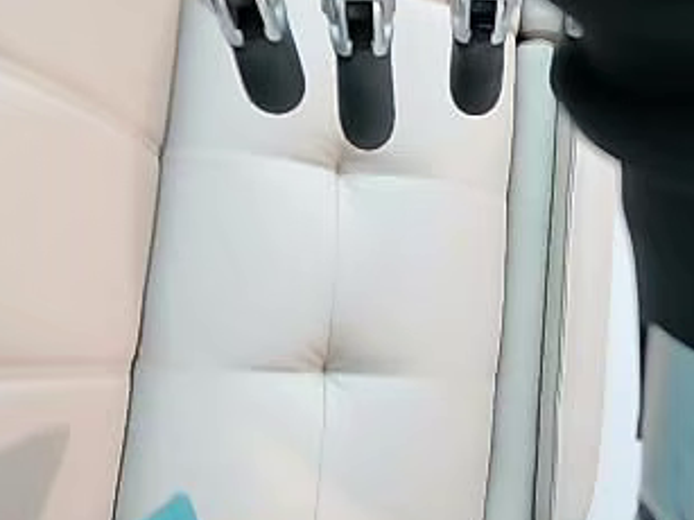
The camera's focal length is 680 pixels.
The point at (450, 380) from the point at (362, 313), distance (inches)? They're about 4.7 in apart.
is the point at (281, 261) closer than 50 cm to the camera no
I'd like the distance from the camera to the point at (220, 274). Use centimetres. 64.8 cm from the camera.
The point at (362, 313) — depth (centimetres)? That's 66.9 cm.
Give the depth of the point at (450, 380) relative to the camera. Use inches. About 27.2 in.
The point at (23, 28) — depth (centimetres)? The camera is 48.0 cm from the point at (23, 28).
